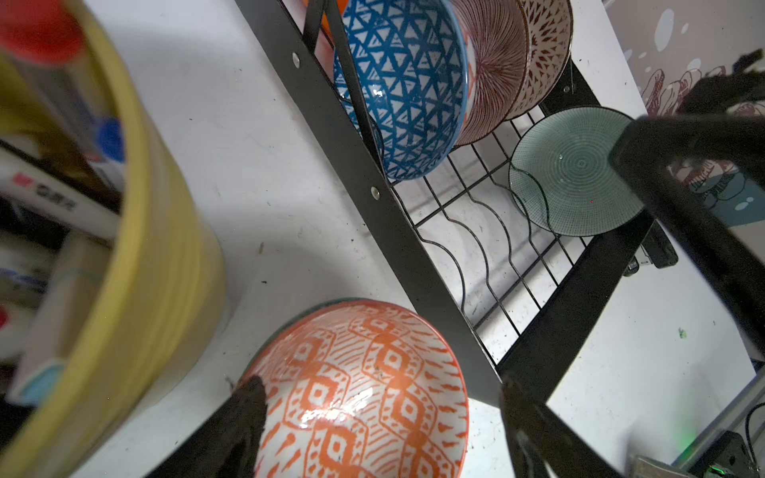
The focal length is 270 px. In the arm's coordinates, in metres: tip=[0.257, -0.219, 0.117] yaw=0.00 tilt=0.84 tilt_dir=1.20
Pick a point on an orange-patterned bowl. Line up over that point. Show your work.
Orange-patterned bowl: pixel (359, 372)
Going straight down, the gripper lands at: (331, 362)
Gap right in the image ≈ 0.018 m
Gap up in the image ≈ -0.007 m
Image right, in the arm's axes = (cos(yaw), sin(yaw)) = (cos(0.00), sin(0.00)) = (1.000, 0.000)
Image up, in the arm's axes = (-sin(yaw), cos(yaw)) = (0.000, 1.000)
Move = gap right × image right + gap up × image up = 0.018 × (1.000, 0.000) + (-0.007) × (0.000, 1.000) = (0.018, -0.007) m
Target = tip + move = (0.257, -0.219) + (0.018, -0.007) = (0.275, -0.226) m
Length of the move = √(0.018² + (-0.007)²) = 0.019 m
Already lined up (within 0.02 m)? 0.019 < 0.02, so yes
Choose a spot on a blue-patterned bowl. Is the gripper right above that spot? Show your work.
Blue-patterned bowl: pixel (405, 35)
Going straight down, the gripper lands at: (331, 362)
Gap right in the image ≈ 0.036 m
Gap up in the image ≈ 0.210 m
Image right, in the arm's axes = (cos(yaw), sin(yaw)) = (cos(0.00), sin(0.00)) = (1.000, 0.000)
Image up, in the arm's axes = (-sin(yaw), cos(yaw)) = (0.000, 1.000)
Move = gap right × image right + gap up × image up = 0.036 × (1.000, 0.000) + 0.210 × (0.000, 1.000) = (0.036, 0.210) m
Target = tip + move = (0.257, -0.219) + (0.036, 0.210) = (0.293, -0.009) m
Length of the move = √(0.036² + 0.210²) = 0.213 m
Lined up (within 0.02 m)? 0.213 ≥ 0.02, so no
